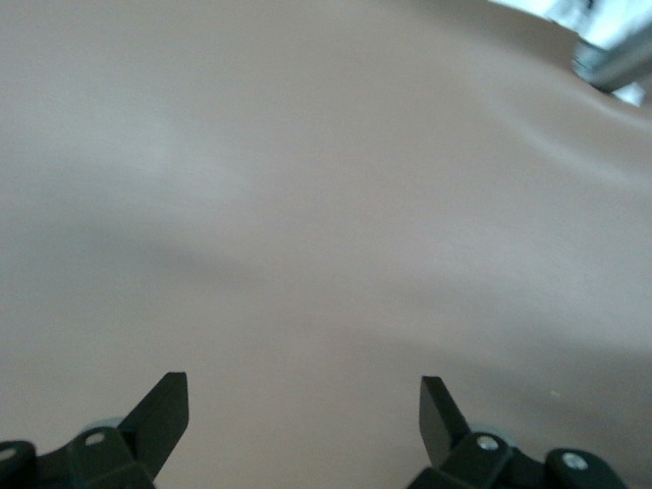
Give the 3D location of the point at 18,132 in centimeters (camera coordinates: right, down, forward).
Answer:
(-33.6, -12.6, 42.4)

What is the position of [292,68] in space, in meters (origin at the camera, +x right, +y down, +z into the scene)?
(-0.039, -0.192, 0.420)

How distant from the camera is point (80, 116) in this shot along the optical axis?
0.423 m

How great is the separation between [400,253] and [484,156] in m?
0.136

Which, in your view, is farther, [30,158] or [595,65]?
[30,158]

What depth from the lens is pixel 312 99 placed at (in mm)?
421

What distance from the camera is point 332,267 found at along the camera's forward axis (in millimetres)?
427

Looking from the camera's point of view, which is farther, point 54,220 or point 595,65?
point 54,220

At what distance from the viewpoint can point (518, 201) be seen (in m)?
0.419

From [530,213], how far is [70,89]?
511 millimetres

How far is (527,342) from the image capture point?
1.388ft

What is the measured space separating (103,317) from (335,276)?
0.259 metres

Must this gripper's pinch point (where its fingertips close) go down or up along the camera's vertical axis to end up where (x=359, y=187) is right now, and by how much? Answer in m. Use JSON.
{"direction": "up", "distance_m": 0.127}

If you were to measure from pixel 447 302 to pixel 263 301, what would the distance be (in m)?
0.199

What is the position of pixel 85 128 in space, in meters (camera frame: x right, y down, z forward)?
(-0.264, -0.130, 0.423)

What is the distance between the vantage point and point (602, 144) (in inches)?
16.23

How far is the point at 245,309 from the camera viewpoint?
1.407 ft

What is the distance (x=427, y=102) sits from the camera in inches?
16.53

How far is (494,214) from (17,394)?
0.558 metres

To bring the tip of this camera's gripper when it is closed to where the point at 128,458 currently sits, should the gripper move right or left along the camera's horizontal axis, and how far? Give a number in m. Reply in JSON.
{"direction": "left", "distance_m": 0.040}

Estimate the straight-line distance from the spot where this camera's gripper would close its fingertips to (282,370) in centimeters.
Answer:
27.9

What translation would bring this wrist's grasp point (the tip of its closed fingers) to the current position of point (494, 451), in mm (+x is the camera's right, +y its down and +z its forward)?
(53, -10, -63)

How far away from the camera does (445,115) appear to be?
42.0cm

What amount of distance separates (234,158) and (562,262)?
0.368 meters
